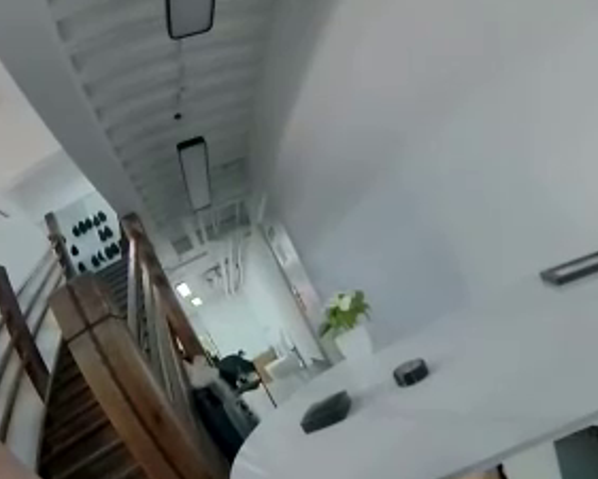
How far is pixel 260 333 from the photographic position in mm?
5335

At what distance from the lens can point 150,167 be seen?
2.90m

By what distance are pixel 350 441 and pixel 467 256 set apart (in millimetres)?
1088

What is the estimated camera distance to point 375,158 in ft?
5.13

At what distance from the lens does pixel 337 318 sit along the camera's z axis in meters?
0.63

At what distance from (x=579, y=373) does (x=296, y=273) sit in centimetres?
334.7

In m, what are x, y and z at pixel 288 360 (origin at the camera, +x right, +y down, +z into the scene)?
(-0.236, 1.973, 5.166)

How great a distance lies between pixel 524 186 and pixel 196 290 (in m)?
4.90

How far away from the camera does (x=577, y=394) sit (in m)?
0.17

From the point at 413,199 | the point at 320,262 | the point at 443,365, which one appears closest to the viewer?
the point at 443,365

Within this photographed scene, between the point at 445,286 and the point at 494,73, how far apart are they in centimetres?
88.0

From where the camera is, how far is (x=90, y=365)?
2.768ft

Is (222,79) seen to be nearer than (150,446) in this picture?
No

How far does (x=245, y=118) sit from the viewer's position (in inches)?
116.32

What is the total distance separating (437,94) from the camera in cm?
109.6

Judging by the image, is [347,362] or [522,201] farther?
[522,201]

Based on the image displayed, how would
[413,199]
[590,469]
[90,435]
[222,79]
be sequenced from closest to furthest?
[590,469] < [413,199] < [90,435] < [222,79]

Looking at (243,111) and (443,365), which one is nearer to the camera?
(443,365)

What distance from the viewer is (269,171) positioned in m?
3.05

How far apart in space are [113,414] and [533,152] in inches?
55.64

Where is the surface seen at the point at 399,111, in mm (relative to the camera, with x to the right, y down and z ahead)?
(375, -533, 1312)

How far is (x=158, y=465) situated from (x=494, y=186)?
4.481 feet

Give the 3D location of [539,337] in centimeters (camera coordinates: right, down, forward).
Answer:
(28.9, 10.1, 30.7)
